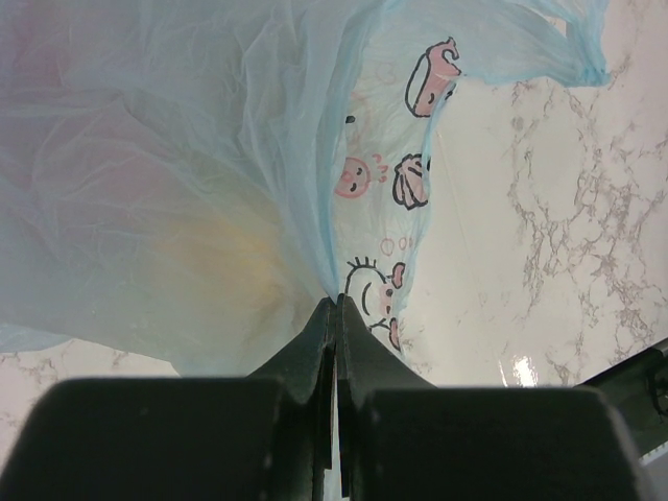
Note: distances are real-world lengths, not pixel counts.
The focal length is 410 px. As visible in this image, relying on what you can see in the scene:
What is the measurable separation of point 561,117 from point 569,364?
0.819ft

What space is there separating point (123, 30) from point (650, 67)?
0.47 metres

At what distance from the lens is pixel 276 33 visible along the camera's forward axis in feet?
0.93

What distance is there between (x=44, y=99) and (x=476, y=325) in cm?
38.6

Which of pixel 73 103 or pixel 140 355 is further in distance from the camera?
pixel 140 355

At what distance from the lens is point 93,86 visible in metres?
0.28

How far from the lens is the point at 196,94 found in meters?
0.29

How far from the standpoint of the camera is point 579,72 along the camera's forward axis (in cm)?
35.4

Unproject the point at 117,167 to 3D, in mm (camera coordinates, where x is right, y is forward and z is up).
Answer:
(-157, 286, 60)

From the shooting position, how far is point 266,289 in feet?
1.02

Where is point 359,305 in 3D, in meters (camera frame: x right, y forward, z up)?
(0.014, 0.304, -0.039)

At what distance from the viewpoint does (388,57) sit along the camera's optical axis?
309mm

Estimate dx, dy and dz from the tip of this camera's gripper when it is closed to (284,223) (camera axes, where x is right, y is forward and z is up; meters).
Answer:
(-0.038, 0.142, 0.039)

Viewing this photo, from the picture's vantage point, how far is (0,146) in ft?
0.88

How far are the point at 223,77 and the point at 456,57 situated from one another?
0.17 meters

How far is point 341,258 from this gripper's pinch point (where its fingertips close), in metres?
0.16

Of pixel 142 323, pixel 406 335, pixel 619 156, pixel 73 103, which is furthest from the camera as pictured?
pixel 619 156

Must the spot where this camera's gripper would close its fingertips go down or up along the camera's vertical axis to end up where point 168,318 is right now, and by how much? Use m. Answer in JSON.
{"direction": "down", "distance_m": 0.032}

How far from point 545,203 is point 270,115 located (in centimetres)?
26.8

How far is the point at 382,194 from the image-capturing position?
310 mm

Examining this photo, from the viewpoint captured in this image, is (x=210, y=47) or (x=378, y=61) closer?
(x=210, y=47)

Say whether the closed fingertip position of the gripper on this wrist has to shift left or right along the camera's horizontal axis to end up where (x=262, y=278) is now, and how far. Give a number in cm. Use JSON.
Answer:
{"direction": "left", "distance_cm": 5.7}

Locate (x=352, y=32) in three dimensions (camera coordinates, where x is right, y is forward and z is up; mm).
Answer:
(9, 286, 154)

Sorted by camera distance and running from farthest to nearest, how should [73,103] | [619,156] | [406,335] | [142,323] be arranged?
[619,156], [406,335], [142,323], [73,103]

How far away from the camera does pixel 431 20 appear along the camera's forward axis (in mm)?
306

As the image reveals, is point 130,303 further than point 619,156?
No

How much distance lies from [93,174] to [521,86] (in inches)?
14.02
